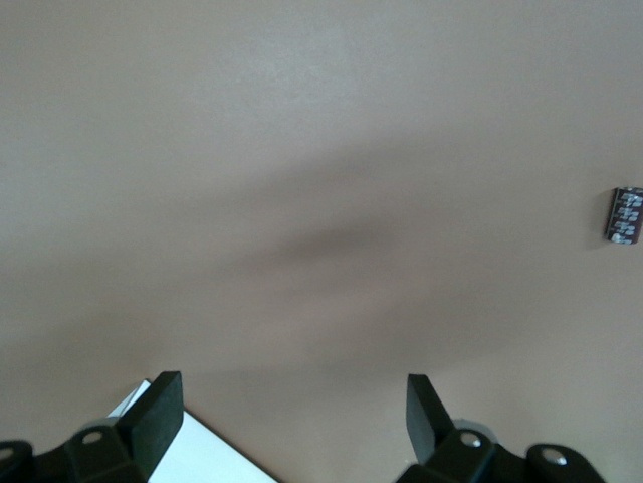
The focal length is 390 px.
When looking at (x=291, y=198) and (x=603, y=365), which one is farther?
(x=603, y=365)

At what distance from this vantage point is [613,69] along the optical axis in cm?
40.5

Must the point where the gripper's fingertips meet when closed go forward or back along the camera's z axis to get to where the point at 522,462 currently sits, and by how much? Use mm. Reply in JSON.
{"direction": "back", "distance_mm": 62}

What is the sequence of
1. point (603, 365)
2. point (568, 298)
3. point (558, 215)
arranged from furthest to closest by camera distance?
point (603, 365) → point (568, 298) → point (558, 215)

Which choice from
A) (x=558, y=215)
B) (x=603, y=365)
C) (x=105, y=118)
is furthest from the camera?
(x=603, y=365)

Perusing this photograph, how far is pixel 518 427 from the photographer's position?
0.552 metres

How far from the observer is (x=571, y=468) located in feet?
0.302

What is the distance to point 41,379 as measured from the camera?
51.5 centimetres

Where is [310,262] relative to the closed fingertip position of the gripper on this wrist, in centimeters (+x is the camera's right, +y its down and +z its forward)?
(-0.5, -3.7, 30.4)

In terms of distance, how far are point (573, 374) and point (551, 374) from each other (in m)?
0.031

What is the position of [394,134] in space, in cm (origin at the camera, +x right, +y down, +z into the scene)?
(7.6, -11.8, 42.2)

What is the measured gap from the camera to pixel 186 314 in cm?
48.7

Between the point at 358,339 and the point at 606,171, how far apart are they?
351 mm

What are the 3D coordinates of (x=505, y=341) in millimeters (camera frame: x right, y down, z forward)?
(238, 129, 506)

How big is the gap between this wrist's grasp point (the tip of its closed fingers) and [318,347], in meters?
0.349

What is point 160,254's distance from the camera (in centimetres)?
46.2

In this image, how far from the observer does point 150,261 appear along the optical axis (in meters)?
0.464

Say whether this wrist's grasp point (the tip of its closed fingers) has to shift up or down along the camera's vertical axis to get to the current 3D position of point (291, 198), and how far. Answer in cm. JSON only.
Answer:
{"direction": "up", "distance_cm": 11.0}

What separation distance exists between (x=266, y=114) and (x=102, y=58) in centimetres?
17.4

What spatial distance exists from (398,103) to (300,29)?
0.407 feet

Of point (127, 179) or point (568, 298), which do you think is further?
point (568, 298)

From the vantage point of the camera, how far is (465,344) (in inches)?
19.96

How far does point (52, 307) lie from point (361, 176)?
41.4cm

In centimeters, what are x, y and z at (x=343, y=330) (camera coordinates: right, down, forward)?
(2.4, 11.2, 49.7)

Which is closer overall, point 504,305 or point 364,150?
point 364,150

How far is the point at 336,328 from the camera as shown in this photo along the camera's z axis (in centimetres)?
49.7
